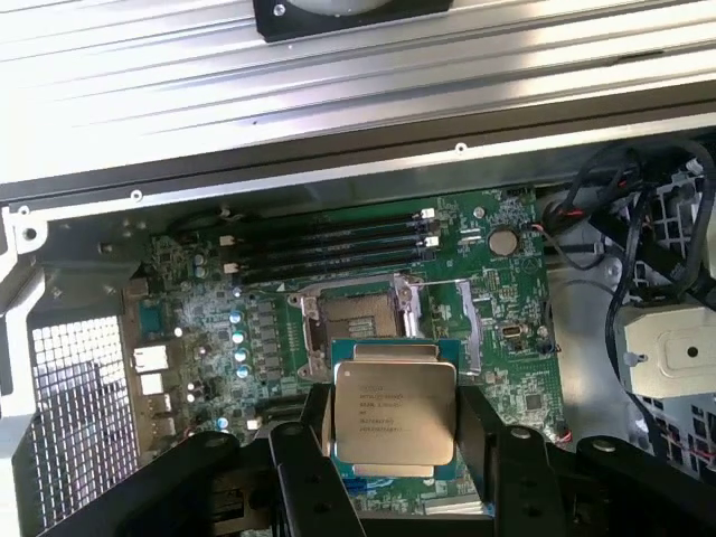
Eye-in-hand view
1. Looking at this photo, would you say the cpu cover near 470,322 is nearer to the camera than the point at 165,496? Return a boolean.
false
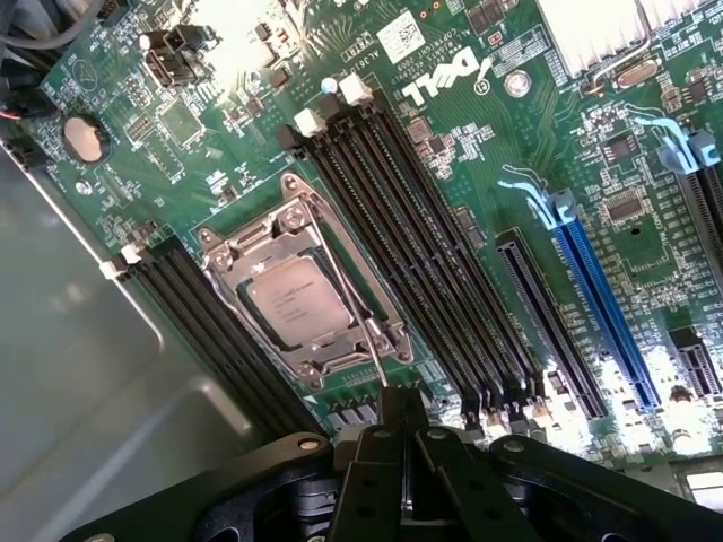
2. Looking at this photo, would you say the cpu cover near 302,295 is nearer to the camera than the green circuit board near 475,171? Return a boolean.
false
